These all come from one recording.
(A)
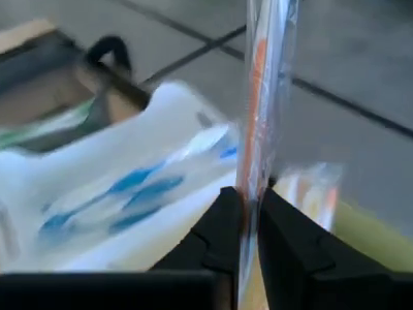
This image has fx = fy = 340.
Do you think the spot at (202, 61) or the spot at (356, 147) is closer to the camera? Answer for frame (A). It's the spot at (356, 147).
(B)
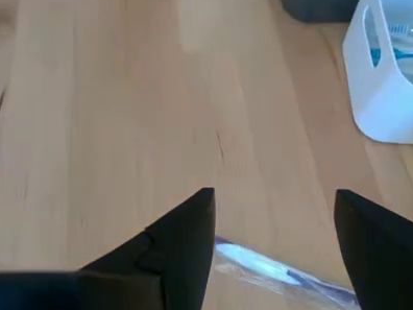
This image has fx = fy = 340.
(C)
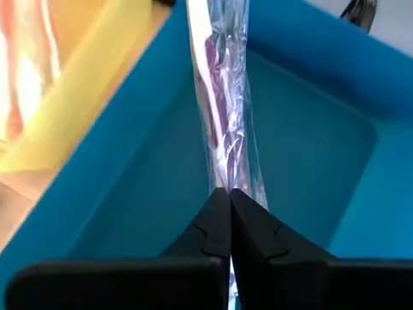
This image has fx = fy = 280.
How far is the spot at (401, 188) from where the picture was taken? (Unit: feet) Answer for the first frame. The spot at (401, 188) sits about 4.4 ft away.
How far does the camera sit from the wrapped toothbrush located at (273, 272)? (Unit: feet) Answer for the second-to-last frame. Depth: 0.7 ft.
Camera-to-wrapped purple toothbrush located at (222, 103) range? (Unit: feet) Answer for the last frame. Roughly 0.4 ft from the viewpoint.
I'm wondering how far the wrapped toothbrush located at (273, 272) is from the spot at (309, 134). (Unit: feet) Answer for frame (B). Approximately 0.4 ft.
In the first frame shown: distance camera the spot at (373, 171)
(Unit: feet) It's 4.6 ft away.
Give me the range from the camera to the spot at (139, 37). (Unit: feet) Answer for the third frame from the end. 7.5 ft.
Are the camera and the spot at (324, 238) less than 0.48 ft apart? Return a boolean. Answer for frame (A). true
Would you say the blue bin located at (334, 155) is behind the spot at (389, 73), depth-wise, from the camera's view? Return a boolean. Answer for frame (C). true
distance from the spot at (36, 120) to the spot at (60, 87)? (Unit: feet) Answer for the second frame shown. Around 0.1 ft, point to point.
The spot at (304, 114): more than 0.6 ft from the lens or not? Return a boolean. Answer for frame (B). true
